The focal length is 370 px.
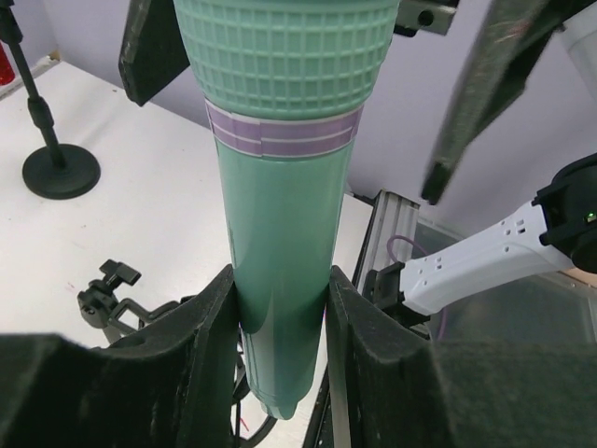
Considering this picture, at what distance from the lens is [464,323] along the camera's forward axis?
2.192 feet

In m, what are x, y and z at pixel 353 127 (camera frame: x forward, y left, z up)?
(0.082, -0.012, 0.023)

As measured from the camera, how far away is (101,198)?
1.967 feet

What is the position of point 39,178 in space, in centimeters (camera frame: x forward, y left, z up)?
(57.3, 41.4, 7.9)

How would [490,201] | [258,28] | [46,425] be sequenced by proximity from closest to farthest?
[46,425] < [258,28] < [490,201]

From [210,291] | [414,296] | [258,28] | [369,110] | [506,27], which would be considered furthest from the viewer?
[369,110]

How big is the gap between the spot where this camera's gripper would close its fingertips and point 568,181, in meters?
0.327

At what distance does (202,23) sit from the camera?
0.063 meters

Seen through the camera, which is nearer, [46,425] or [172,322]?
[46,425]

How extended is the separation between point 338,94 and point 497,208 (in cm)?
76.5

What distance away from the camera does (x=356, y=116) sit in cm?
8.0

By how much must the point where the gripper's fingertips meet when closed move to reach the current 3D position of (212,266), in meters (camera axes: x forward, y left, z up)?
(0.443, 0.138, -0.043)

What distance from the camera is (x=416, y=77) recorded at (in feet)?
1.923

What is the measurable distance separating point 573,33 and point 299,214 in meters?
0.218

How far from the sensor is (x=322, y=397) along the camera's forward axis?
0.533 metres

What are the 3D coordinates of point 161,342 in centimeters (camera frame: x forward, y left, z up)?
(7.4, 2.8, -2.3)

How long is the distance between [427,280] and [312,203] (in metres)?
0.395

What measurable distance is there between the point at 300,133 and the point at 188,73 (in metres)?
0.721

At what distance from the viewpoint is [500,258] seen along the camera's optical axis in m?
0.372

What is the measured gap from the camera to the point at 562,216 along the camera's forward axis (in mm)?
336

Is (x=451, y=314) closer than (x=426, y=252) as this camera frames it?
Yes

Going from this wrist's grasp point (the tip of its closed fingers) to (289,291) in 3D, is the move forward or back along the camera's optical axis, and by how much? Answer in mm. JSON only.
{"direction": "back", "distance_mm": 39}

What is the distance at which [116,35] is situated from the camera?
69.8 centimetres

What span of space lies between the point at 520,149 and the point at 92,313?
670 mm

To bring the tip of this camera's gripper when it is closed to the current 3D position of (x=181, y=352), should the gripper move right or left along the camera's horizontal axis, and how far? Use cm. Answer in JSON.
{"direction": "left", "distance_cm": 1.6}

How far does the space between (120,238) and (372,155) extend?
0.483 meters

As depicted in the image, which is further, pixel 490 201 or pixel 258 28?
pixel 490 201
